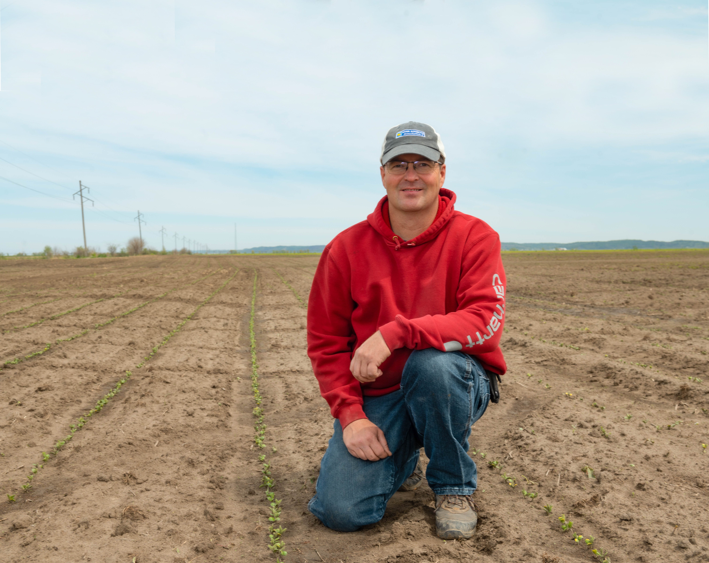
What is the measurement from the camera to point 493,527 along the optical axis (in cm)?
222

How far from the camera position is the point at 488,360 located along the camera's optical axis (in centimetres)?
237

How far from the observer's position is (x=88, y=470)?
2879 millimetres

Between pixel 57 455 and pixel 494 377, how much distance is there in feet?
9.59

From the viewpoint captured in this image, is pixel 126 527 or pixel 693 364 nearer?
pixel 126 527

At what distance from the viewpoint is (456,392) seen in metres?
2.15

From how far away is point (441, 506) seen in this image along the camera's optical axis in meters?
2.27

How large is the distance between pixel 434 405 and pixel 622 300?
9.65 metres

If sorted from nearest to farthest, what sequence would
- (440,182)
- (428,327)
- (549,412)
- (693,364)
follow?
(428,327) < (440,182) < (549,412) < (693,364)

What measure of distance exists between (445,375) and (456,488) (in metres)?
0.62

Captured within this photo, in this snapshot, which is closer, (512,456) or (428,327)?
(428,327)

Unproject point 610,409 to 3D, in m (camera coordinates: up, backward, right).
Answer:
(-1.04, -3.71, 2.08)

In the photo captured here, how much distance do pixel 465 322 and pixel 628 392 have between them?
2.85 meters

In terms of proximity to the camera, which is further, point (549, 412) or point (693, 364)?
point (693, 364)

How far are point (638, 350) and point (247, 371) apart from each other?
4673 mm

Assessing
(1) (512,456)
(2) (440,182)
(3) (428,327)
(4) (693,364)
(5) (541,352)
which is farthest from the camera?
(5) (541,352)

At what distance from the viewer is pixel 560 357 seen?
211 inches

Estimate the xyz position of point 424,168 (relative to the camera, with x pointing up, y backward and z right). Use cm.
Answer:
(60, -242, 37)

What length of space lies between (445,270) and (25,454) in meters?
3.06

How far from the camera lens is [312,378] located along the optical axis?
508 centimetres

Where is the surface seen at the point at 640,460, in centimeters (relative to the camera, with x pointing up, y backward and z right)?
(-111, -284, 177)

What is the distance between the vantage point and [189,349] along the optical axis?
20.5ft

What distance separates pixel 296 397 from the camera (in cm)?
440
